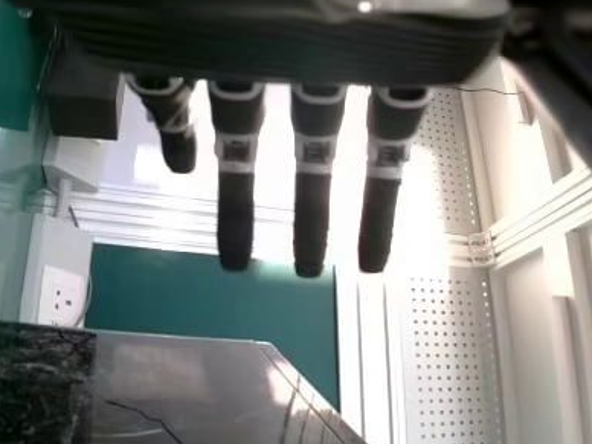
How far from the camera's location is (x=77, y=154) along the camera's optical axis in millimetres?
1005

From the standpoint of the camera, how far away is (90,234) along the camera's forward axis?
1.042m

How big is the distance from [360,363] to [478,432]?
29.4cm

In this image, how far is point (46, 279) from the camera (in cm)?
95.6

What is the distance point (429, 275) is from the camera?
3.906ft

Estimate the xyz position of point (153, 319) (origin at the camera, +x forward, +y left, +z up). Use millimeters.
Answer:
(1029, 252, -174)

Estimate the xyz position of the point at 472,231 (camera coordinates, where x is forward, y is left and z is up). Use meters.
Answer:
(1.258, -0.381, -0.020)

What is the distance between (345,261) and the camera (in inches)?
43.51

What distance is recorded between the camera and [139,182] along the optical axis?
1.109 m

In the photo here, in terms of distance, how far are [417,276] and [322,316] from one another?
21.7 centimetres

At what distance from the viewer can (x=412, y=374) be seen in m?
1.109

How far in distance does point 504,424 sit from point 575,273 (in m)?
0.355

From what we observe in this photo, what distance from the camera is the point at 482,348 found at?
117.6 cm

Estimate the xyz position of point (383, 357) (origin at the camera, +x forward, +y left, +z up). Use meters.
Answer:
(1.087, -0.164, -0.253)

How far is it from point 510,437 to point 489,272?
350 millimetres

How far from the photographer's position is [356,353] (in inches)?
42.27

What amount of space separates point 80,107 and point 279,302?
501 millimetres

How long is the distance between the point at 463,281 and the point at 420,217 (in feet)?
0.531
